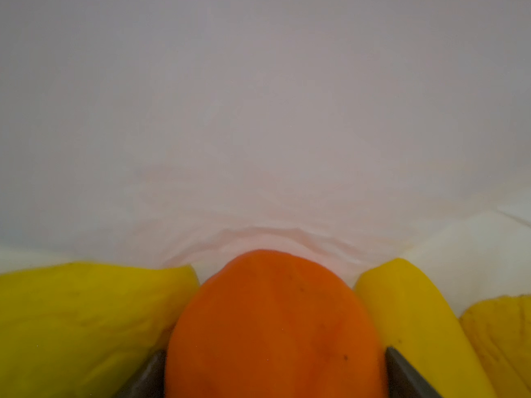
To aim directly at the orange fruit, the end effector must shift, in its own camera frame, up.
